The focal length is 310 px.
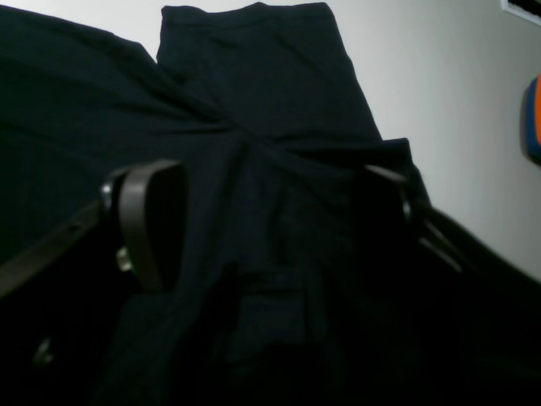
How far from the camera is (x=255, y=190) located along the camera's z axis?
0.25 meters

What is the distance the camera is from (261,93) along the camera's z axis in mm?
281

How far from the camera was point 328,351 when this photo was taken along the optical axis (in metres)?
0.23

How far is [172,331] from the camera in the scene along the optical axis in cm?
21.4

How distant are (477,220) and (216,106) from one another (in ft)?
0.86

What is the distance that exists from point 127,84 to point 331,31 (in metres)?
0.21

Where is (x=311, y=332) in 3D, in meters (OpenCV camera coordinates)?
(0.030, 0.096, 0.231)

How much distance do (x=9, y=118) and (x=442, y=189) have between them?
1.223 ft

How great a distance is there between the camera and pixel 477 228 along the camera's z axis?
0.957ft

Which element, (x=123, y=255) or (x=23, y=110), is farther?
(x=23, y=110)

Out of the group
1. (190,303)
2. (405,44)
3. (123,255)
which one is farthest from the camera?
(405,44)

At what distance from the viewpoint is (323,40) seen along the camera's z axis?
0.31m

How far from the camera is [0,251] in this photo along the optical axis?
8.08 inches

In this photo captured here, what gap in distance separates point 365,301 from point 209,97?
214mm

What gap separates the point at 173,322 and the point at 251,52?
0.24m

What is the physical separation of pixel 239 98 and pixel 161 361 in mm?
217

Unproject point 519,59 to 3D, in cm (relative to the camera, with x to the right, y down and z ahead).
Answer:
(29.7, -17.1, 37.1)

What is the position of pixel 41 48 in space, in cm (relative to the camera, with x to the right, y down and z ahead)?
(-19.1, -12.9, 25.2)

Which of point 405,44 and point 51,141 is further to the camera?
point 405,44

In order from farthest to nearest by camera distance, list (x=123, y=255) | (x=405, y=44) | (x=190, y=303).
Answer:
(x=405, y=44) → (x=190, y=303) → (x=123, y=255)

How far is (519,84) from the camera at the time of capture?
0.36 meters

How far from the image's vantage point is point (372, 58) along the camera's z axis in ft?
1.06
